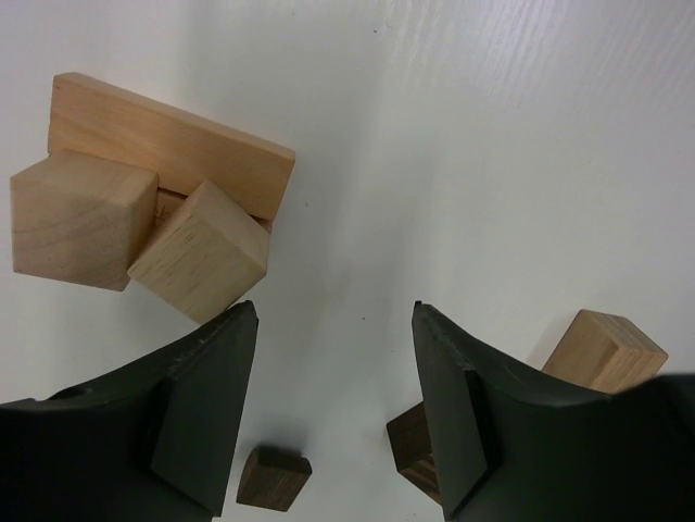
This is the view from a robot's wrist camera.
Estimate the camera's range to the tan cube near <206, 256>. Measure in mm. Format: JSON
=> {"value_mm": 123}
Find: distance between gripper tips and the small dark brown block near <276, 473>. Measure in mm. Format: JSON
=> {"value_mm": 116}
